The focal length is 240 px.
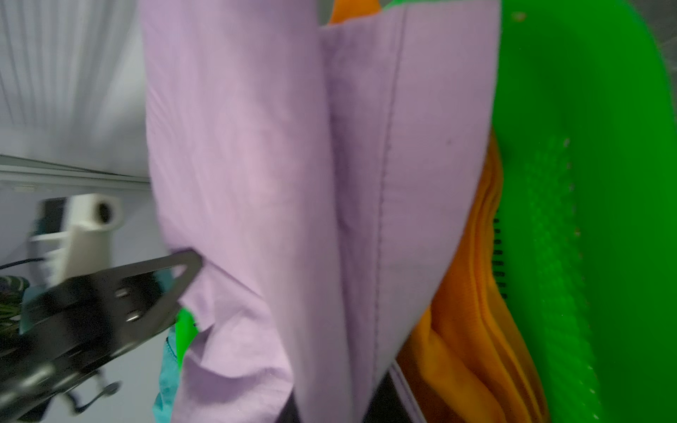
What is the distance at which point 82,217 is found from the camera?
0.623 ft

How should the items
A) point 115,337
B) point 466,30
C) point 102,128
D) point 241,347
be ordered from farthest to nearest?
point 102,128 → point 115,337 → point 241,347 → point 466,30

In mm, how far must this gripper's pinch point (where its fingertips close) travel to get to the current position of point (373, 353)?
30

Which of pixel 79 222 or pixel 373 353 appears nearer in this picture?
pixel 373 353

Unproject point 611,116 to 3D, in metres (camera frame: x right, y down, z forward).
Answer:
(0.101, -0.032, 0.087)

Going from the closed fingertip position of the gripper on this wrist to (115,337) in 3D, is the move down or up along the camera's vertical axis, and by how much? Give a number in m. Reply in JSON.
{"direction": "down", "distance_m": 0.040}

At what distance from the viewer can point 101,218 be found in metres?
0.204

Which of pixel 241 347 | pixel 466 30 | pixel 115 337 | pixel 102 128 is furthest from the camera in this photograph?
pixel 102 128

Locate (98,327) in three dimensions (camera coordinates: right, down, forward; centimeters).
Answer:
(-17.4, 8.1, 17.2)

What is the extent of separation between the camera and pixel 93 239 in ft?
0.660

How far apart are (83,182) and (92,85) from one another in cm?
37.8

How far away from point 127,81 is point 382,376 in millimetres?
373

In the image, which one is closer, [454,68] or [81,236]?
[454,68]

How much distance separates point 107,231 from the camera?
214 millimetres

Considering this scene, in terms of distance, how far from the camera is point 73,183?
51.0cm

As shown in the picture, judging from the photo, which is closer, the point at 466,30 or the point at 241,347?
the point at 466,30

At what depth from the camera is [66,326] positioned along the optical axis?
0.523 ft

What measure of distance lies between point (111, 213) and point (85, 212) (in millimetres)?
22

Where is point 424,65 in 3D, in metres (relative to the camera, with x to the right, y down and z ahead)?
(0.022, -0.034, 0.061)

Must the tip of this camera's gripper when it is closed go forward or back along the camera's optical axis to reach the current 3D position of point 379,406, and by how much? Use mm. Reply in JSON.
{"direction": "back", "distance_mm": 36}

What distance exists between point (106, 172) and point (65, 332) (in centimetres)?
54.7

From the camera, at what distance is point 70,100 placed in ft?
0.989

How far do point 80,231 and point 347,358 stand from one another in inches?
9.69

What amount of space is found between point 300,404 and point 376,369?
22 millimetres

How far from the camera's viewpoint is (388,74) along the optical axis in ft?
0.204

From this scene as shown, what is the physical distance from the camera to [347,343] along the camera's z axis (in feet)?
0.229

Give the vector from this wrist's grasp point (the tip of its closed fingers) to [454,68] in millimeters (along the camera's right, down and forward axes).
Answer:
(29, -84, -35)
